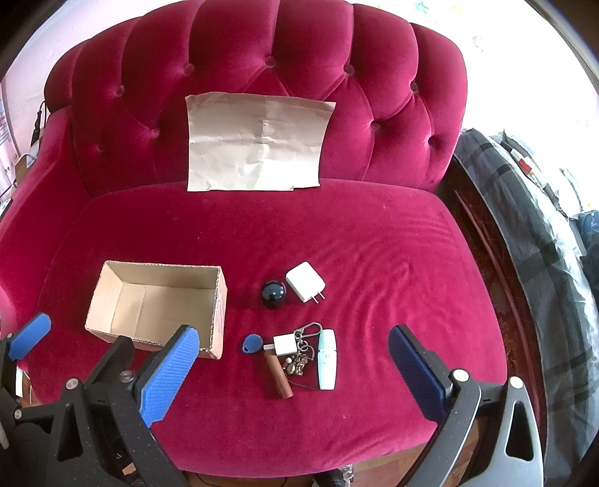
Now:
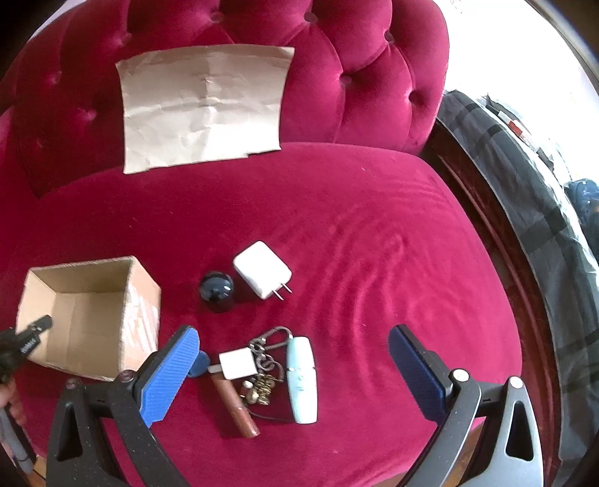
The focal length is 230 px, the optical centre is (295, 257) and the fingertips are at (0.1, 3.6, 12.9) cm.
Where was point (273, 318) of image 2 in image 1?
[310, 316]
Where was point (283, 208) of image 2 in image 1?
[321, 237]
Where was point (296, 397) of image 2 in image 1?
[321, 370]
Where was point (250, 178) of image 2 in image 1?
[296, 210]
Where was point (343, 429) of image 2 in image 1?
[351, 400]
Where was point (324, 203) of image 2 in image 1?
[351, 236]
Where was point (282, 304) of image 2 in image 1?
[317, 307]
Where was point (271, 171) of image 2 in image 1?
[312, 205]
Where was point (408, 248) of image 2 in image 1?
[412, 274]
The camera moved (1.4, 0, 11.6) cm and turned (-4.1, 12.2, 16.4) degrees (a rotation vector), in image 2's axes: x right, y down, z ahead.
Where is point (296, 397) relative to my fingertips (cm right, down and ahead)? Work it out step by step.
Same point in image 1: (321, 370)
Lens distortion: too large to triangulate
Depth ≈ 18.4 cm
Right of the camera ≈ 0.1 cm
Down from the camera ≈ 12.8 cm
Offset = (right, down, depth) − fingertips = (0.1, 12.8, 18.4) − (0.1, 3.6, 12.9) = (0.0, 9.2, 5.5) cm
Is that point where the fingertips would close? no
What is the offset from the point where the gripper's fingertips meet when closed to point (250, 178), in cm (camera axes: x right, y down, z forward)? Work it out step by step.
Same point in image 1: (296, 210)
Lens distortion: too large to triangulate
Depth ≈ 31.7 cm
Right of the camera ≈ -6.6 cm
Down from the camera ≈ -11.5 cm
Offset = (right, down, depth) − fingertips = (-6.6, -11.5, 31.7) − (0.1, 3.6, 12.9) = (-6.7, -15.1, 18.8) cm
Is that point where the fingertips would close? no
